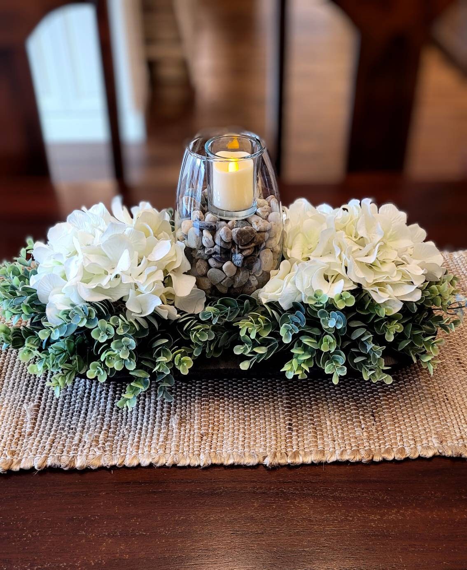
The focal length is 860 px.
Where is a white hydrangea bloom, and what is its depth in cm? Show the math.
Location: (352, 255)
Edges: (283, 253), (441, 256)
Size in pixels = √((441 - 283)² + (256 - 253)²) = 158 px
True size ≈ 14.2 cm
Distance from the camera = focal length × true size / size in pixels = 860 × 14.2 / 158 = 77.3 cm
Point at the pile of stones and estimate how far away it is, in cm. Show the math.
Location: (231, 246)
Edges: (177, 233), (280, 257)
Size in pixels = √((280 - 177)² + (257 - 233)²) = 106 px
True size ≈ 9.7 cm
Distance from the camera = focal length × true size / size in pixels = 860 × 9.7 / 106 = 78.7 cm
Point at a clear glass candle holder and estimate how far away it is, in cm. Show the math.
Location: (229, 214)
Edges: (223, 134), (236, 296)
Size in pixels = √((236 - 223)² + (296 - 134)²) = 163 px
True size ≈ 15.0 cm
Distance from the camera = focal length × true size / size in pixels = 860 × 15.0 / 163 = 79.1 cm
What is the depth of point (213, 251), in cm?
78.7
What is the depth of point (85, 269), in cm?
75.1
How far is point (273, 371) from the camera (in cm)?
79.4
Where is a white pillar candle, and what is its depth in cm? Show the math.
Location: (232, 181)
Edges: (232, 211), (233, 150)
Size in pixels = √((233 - 232)² + (211 - 150)²) = 61 px
True size ≈ 5.5 cm
Distance from the camera = focal length × true size / size in pixels = 860 × 5.5 / 61 = 77.5 cm
